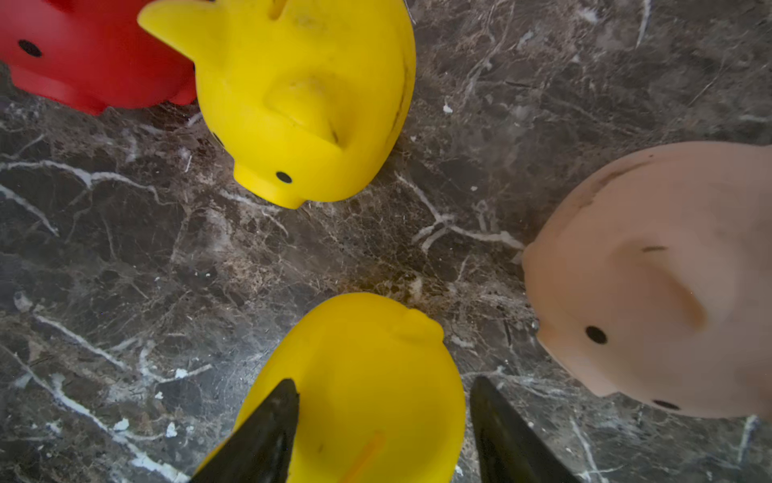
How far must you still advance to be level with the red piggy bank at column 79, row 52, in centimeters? 9.6 cm
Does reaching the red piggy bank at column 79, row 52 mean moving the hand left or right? left
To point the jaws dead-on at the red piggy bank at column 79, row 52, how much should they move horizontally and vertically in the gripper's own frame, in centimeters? left: 15.4 cm / up: 10.6 cm
